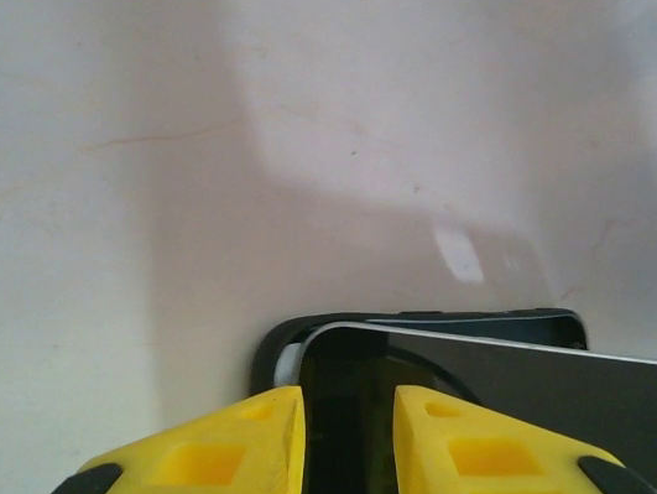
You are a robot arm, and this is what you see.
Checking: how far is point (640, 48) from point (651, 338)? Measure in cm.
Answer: Approximately 18.9cm.
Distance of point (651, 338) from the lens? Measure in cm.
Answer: Roughly 25.8cm from the viewpoint.
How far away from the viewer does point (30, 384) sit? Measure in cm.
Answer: That's 10.0cm.
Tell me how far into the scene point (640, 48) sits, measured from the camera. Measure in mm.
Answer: About 307mm from the camera.
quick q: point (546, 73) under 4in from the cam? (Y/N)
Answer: N
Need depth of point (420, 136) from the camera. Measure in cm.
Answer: 17.6cm from the camera.
